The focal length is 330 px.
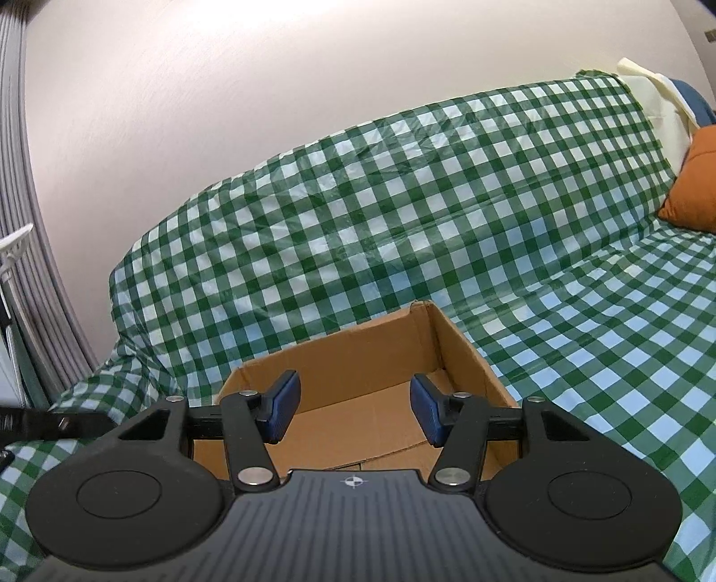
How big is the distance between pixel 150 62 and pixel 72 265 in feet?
2.36

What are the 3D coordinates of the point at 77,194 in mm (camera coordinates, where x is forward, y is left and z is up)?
(783, 911, 349)

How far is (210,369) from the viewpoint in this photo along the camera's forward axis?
661 mm

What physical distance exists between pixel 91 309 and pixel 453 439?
1239 millimetres

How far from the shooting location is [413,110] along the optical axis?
24.63 inches

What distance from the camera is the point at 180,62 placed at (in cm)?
68.2

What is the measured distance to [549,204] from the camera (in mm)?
586

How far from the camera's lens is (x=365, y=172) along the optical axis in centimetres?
62.6

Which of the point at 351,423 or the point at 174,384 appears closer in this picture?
the point at 351,423

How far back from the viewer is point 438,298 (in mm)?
625

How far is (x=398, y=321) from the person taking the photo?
43.1 centimetres

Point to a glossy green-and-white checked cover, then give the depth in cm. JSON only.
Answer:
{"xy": [402, 202], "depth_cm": 62.4}

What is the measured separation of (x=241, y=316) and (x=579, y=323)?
0.62m

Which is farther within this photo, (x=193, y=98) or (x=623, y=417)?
(x=193, y=98)

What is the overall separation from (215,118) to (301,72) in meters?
0.26

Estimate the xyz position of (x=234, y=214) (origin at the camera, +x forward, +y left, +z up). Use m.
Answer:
(0.649, 0.247, 0.178)

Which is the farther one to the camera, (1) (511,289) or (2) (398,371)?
(1) (511,289)

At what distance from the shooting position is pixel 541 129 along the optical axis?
586 mm
